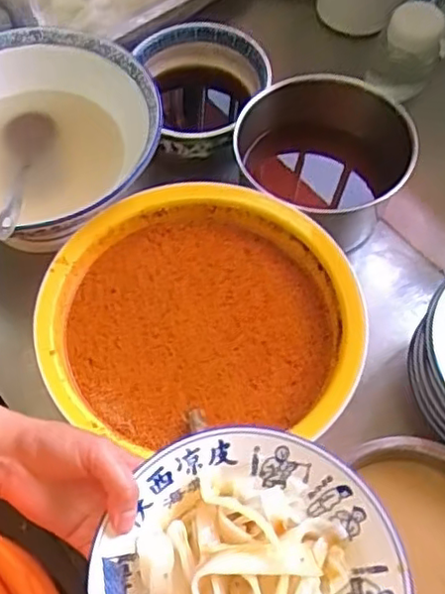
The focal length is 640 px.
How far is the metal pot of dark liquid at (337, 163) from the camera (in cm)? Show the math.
Opposite edges: (254, 98), (395, 194)
Actual size ~ 20.3 cm
Apparent size = sqrt((395 - 254)**2 + (194 - 98)**2) = 171 px
Depth = focal length * actual size / apparent size = 640 * 20.3 / 171 = 76.0 cm
